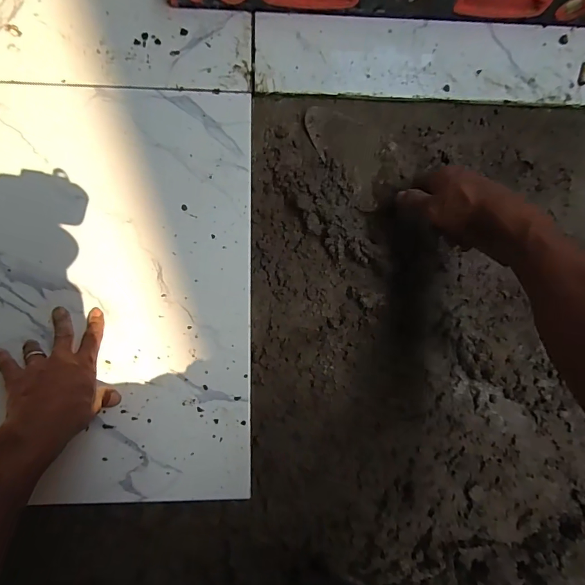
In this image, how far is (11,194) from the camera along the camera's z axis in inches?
17.49

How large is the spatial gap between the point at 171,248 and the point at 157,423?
8.08 inches

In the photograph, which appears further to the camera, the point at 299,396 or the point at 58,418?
the point at 299,396

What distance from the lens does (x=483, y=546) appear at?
46.0 centimetres

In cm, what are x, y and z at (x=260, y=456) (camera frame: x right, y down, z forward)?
(-4.0, 19.5, 44.7)

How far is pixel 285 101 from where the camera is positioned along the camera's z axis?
1.679ft

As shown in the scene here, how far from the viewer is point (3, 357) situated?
0.370m

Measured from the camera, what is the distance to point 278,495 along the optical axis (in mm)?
443

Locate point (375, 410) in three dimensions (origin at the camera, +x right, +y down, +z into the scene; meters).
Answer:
(0.099, 0.144, 0.469)

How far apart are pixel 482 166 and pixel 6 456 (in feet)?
2.010

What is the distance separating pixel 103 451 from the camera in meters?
0.415

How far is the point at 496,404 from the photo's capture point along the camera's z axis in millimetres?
490

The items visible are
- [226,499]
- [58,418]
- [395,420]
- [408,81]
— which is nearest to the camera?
[58,418]

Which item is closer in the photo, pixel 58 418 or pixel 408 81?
pixel 58 418

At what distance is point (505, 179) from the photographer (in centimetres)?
54.3

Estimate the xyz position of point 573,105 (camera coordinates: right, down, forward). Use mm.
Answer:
(377, -250, 560)

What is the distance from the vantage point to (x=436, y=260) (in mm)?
508

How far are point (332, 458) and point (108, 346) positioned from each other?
295mm

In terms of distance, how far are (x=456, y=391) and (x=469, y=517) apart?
0.487ft

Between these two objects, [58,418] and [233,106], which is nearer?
[58,418]

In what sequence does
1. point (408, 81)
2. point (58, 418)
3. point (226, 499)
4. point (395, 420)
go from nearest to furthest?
point (58, 418) < point (226, 499) < point (395, 420) < point (408, 81)

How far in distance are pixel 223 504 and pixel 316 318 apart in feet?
0.796

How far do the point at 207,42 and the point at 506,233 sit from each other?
427 millimetres
